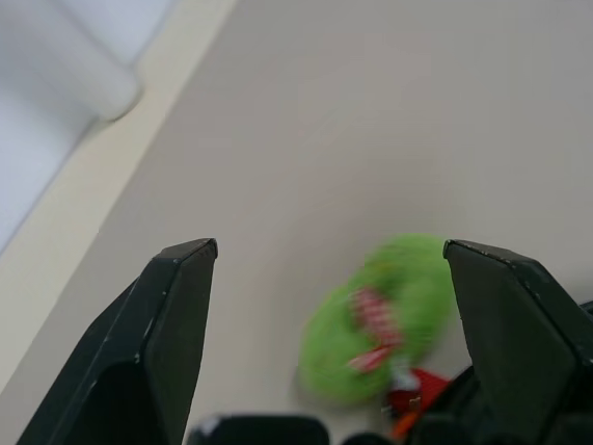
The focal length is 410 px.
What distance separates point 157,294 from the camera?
0.069 m

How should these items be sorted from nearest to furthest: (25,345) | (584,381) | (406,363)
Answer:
(584,381), (406,363), (25,345)

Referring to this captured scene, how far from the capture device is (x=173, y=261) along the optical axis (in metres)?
0.077

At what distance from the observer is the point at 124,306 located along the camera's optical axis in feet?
0.222

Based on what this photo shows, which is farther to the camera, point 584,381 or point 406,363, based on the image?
point 406,363

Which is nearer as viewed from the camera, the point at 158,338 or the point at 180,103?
the point at 158,338

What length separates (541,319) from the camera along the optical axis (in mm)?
66

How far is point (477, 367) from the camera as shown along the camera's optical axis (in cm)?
8.6

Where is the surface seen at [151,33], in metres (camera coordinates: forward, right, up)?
(0.736, -0.264, 0.344)

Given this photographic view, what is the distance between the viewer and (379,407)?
175mm

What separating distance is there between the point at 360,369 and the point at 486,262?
0.331 ft

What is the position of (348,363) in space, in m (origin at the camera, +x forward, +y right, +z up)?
(0.173, 0.022, -0.060)

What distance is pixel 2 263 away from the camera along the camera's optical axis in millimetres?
530

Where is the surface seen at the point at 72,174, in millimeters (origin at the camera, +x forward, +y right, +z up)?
(586, -323, 70)

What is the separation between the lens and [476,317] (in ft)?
0.288

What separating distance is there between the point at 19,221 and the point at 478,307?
2.031 ft

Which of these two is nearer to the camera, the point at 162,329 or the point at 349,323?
the point at 162,329

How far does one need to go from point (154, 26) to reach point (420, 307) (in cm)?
75.9

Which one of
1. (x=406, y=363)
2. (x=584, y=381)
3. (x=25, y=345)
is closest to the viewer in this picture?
(x=584, y=381)

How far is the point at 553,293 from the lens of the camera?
0.069 m

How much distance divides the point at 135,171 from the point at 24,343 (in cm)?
20.6

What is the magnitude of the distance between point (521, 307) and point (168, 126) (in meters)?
0.471

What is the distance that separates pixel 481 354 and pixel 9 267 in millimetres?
600
